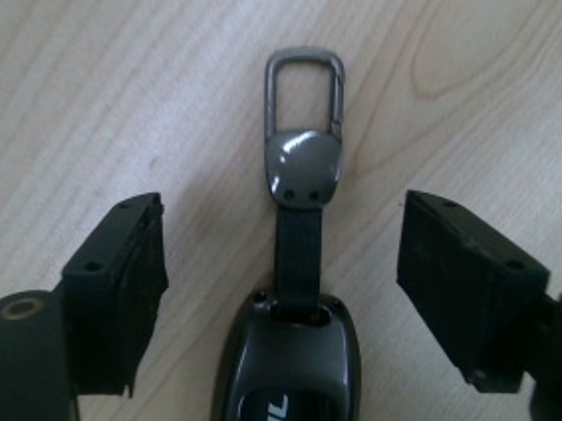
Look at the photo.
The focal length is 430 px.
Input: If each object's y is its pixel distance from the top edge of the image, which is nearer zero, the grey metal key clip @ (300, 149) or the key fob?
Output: the grey metal key clip
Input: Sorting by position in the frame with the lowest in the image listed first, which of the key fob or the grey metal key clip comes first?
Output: the key fob
